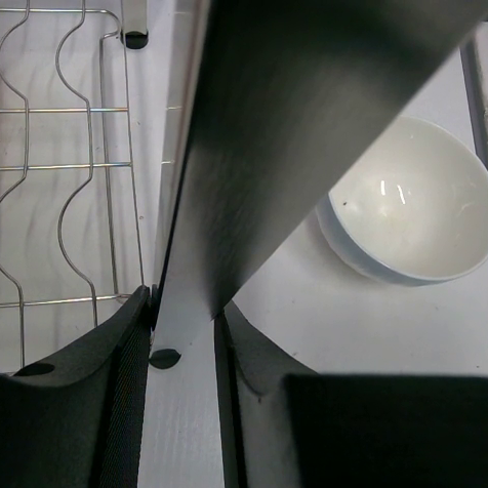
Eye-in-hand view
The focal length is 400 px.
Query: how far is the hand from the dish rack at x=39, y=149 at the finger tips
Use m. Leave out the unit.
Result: 0.203
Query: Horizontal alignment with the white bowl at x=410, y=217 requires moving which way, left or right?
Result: right
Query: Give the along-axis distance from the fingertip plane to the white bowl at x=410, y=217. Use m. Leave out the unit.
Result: 0.132
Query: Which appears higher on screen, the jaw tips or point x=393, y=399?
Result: the jaw tips
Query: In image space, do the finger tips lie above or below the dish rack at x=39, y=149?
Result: below
